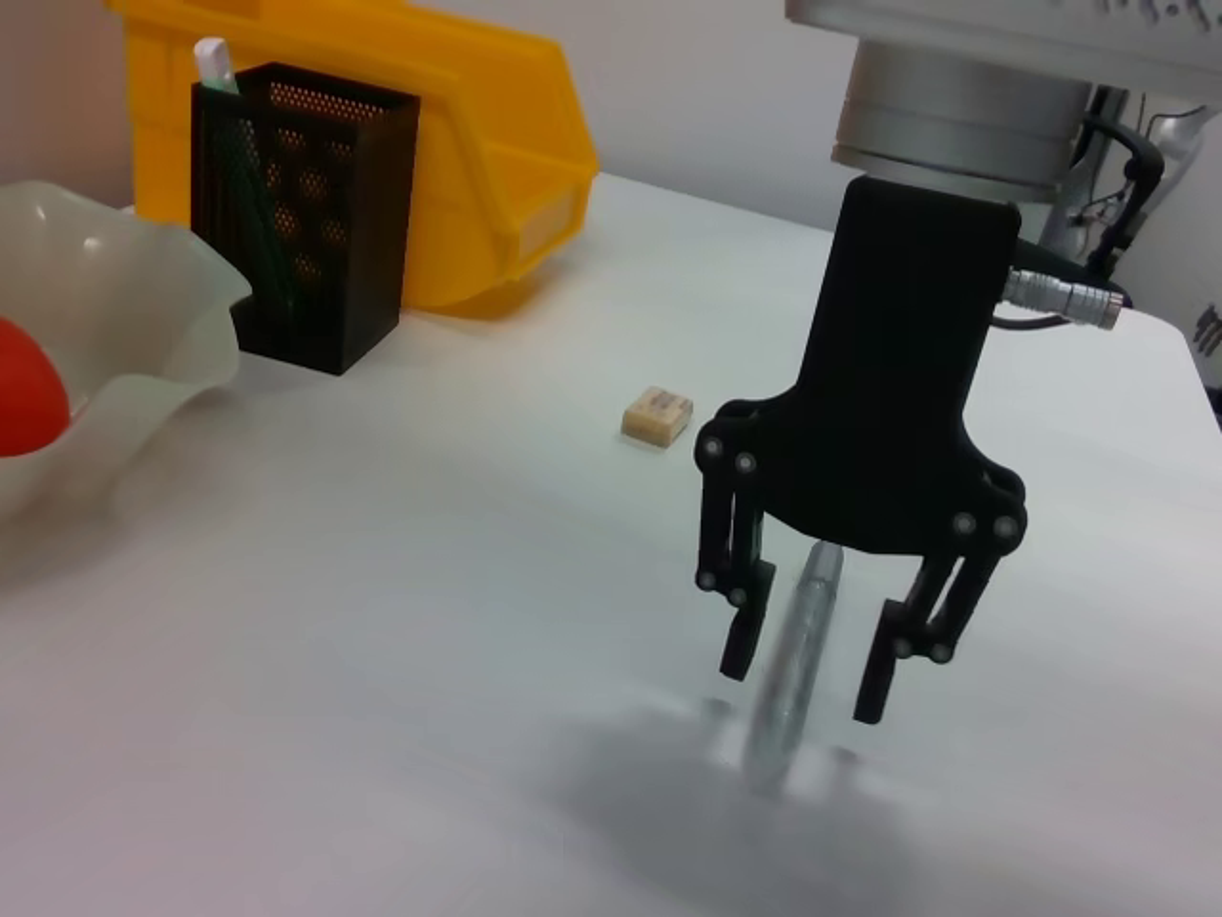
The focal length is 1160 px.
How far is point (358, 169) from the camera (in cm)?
46.4
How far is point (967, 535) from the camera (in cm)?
27.7
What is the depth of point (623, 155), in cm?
90.5
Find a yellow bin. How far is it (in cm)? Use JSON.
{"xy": [457, 155], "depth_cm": 52.6}
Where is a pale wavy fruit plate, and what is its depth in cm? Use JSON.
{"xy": [174, 304], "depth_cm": 44.8}
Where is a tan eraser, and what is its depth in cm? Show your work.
Pixel: (657, 411)
Edges: (627, 407), (685, 427)
Size in the image = √((685 - 627)² + (427 - 407)²) = 61 px
Physical size ≈ 2.8 cm
Depth = focal length × physical size / size in the image = 1160 × 2.8 / 61 = 53.2 cm
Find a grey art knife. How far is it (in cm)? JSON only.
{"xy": [795, 650], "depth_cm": 37.7}
